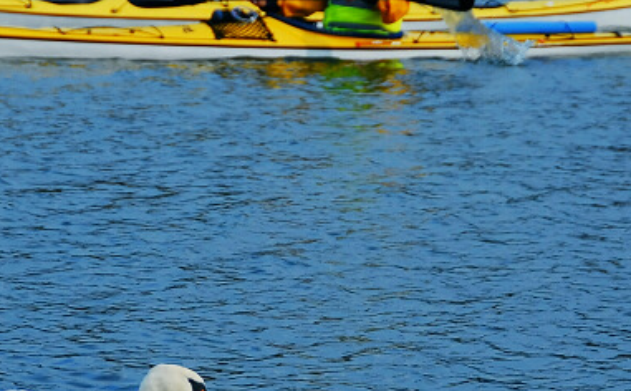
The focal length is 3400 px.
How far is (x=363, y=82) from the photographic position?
3608 centimetres

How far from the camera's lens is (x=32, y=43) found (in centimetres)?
3619

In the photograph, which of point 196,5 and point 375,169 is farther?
point 196,5

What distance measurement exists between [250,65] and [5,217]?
38.3 ft

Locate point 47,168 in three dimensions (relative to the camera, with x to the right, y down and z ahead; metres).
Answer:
(-2.25, -0.23, 28.59)

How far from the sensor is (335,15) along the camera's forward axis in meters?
36.9

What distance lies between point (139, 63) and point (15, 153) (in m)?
7.33

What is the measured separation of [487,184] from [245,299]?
6386mm

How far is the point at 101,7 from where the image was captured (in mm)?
37379

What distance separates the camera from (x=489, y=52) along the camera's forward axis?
37.5 meters

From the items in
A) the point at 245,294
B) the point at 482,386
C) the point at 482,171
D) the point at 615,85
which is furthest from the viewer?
the point at 615,85

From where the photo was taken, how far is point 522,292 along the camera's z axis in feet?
72.1

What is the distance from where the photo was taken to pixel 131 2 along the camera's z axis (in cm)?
3722

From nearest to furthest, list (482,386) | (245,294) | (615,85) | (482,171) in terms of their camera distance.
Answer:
(482,386) < (245,294) < (482,171) < (615,85)

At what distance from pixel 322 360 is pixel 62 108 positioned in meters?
14.0

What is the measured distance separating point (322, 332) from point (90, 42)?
15.9 meters

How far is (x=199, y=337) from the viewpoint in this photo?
20.2m

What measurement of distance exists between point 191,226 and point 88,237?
996 millimetres

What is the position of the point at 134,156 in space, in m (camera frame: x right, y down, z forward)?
(-1.56, -0.34, 29.46)

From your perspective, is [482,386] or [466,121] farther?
[466,121]

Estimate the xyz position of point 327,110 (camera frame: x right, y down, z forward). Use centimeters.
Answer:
(11, -84, 3361)

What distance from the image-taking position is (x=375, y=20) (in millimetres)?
36649
